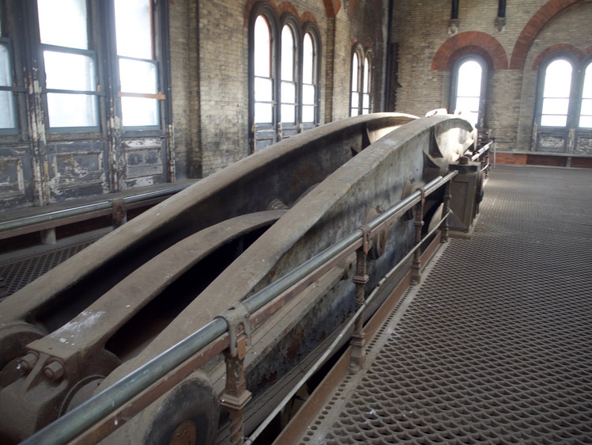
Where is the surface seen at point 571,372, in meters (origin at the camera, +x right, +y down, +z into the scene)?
(1.38, 0.75, 2.46)

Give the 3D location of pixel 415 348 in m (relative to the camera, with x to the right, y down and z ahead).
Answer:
(0.65, 0.69, 2.67)

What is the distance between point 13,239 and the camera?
4.86 metres

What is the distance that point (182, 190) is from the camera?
3.35 metres

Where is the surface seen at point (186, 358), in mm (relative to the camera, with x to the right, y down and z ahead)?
(-261, 322, 1161)

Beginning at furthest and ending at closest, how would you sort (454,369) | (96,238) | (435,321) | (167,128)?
1. (167,128)
2. (96,238)
3. (435,321)
4. (454,369)

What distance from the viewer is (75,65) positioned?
246 inches

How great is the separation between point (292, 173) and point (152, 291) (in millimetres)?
1853

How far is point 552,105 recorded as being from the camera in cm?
1576

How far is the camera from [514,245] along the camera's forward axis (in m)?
4.75

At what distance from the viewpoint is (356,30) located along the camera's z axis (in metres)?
14.6

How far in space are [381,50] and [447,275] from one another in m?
14.9

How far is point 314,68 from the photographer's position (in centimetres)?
1262

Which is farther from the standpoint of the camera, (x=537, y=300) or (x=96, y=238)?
(x=96, y=238)

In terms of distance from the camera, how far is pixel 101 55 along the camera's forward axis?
6.53 m

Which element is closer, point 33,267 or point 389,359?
point 389,359

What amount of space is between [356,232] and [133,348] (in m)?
1.28

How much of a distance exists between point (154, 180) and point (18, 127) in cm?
236

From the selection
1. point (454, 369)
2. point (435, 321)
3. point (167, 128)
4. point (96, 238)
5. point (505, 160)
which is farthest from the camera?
point (505, 160)

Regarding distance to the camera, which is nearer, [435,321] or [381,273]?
[435,321]

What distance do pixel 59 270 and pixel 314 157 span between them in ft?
7.49

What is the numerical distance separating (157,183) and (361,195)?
211 inches

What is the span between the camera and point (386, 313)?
10.1 ft
